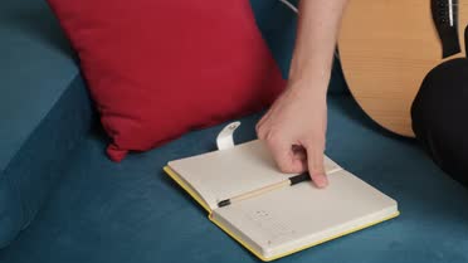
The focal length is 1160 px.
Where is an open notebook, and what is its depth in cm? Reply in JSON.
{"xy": [281, 204], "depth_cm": 157.1}
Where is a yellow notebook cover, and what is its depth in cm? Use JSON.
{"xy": [279, 201], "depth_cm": 157.8}
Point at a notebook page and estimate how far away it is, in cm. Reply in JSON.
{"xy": [306, 214], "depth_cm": 154.5}
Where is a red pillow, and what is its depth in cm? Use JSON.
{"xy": [162, 39], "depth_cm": 176.9}
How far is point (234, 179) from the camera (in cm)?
163.2
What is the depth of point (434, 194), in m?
1.640
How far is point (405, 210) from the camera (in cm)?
159.4
